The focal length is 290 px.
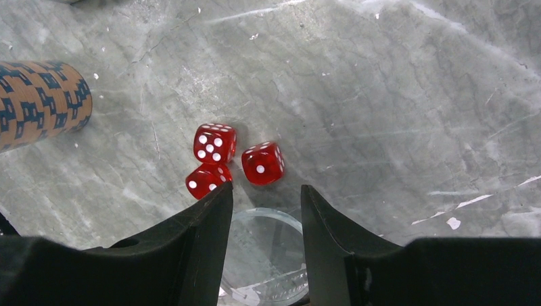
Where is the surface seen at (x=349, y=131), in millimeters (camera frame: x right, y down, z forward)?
(41, -11, 149)

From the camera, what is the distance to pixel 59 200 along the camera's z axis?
0.618 ft

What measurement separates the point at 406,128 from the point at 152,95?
133 mm

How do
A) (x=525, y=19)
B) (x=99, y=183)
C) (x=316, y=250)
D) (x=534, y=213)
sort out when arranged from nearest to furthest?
(x=316, y=250) < (x=525, y=19) < (x=534, y=213) < (x=99, y=183)

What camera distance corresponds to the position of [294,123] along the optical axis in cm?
15.2

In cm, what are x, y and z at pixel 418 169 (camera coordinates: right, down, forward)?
(7.7, 0.9, 14.9)

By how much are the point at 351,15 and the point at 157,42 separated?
96 mm

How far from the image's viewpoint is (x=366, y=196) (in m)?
0.157

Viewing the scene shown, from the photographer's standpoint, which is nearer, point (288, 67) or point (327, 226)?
point (327, 226)

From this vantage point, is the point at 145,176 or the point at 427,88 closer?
the point at 427,88

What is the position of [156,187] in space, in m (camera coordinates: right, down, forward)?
(-0.067, 0.020, 0.175)

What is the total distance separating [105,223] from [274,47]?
0.152 m

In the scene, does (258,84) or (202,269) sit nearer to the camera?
(202,269)

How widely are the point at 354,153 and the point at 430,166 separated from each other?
39mm

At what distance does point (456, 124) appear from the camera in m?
0.140

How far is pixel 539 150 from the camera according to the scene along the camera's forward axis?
0.451 feet

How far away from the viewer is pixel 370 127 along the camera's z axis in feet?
0.480

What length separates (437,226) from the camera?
0.156 metres

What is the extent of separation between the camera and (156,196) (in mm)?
177

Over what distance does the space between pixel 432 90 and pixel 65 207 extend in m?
0.224

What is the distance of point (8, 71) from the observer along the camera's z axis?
5.03 inches

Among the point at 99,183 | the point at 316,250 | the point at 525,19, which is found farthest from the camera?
the point at 99,183
